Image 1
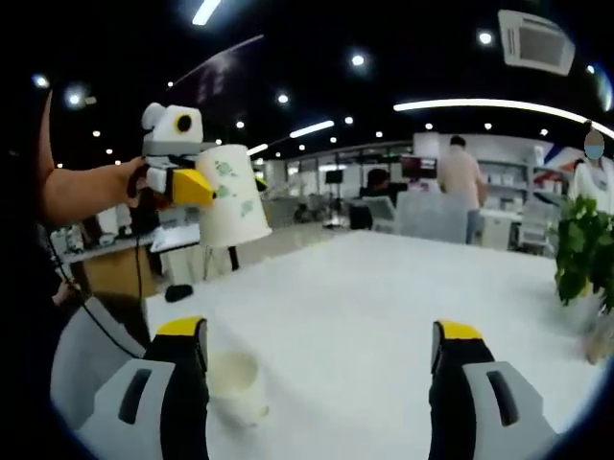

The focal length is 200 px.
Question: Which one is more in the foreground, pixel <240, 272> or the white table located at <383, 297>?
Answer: the white table located at <383, 297>

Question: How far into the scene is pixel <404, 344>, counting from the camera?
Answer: approximately 31.0 cm

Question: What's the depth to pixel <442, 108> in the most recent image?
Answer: approximately 314.8 cm

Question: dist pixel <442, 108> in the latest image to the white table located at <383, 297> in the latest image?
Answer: approximately 469.1 cm

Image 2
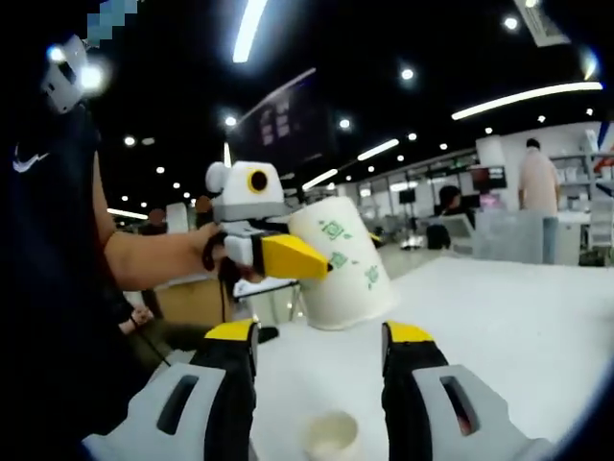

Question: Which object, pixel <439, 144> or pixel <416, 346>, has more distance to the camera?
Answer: pixel <439, 144>

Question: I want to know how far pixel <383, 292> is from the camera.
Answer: approximately 12.3 cm

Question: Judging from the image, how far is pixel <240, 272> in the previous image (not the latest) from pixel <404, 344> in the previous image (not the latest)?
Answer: approximately 58.2 cm

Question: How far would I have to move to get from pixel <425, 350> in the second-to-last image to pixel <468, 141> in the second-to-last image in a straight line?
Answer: approximately 522.4 cm

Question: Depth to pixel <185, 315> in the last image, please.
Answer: approximately 153.4 cm

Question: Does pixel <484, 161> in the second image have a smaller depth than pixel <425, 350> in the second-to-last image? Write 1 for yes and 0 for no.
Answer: 0

